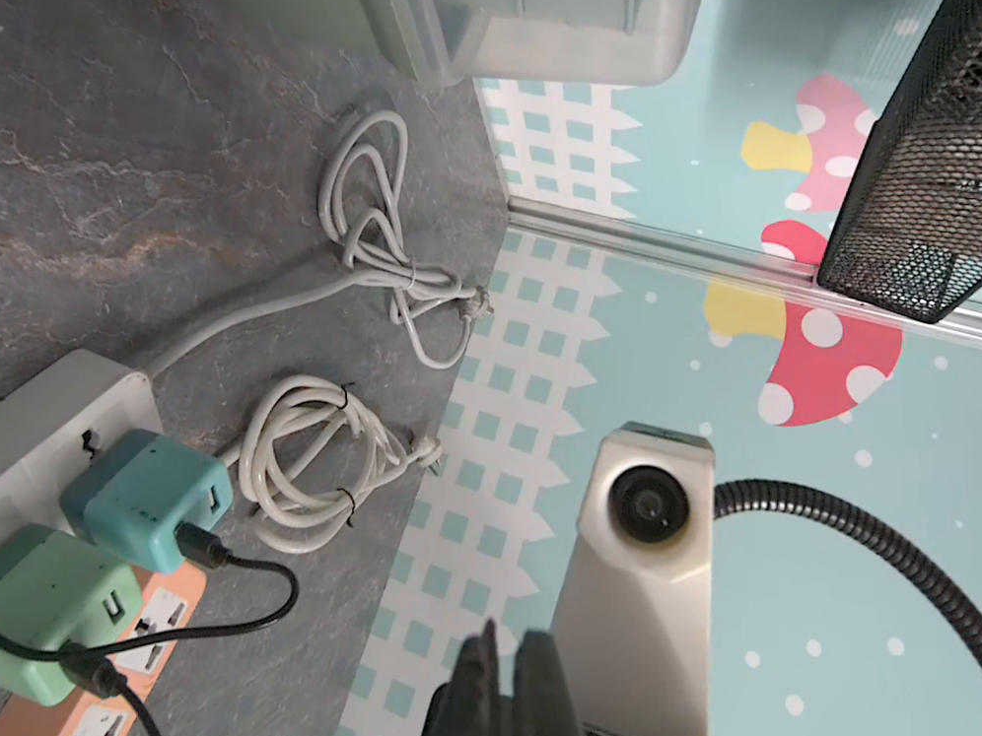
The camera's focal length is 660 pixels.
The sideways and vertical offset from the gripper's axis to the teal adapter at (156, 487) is 132 millimetres to the left and 83 millimetres down.
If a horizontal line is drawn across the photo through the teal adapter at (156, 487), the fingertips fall below it.
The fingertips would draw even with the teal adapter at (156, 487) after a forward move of 134 millimetres.
